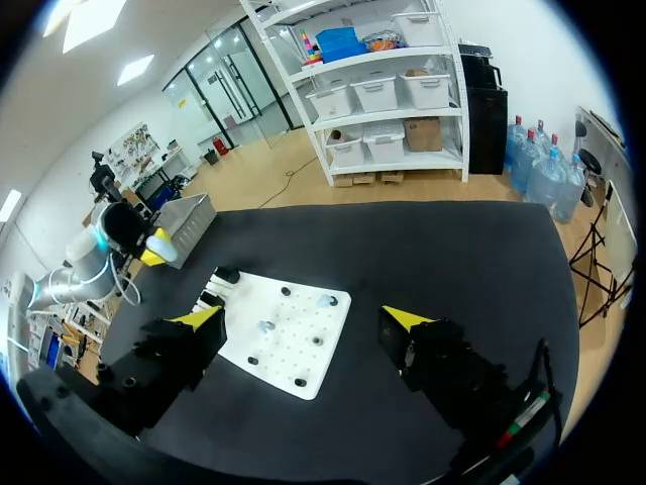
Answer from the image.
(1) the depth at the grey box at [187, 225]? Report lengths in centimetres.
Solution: 52.0 cm
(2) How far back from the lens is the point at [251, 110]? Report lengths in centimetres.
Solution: 296.5 cm
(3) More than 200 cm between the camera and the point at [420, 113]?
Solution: no
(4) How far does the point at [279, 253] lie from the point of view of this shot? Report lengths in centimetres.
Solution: 40.4 cm
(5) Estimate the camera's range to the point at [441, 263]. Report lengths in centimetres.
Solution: 26.3 cm
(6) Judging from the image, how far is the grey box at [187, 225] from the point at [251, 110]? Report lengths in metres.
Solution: 3.223 m
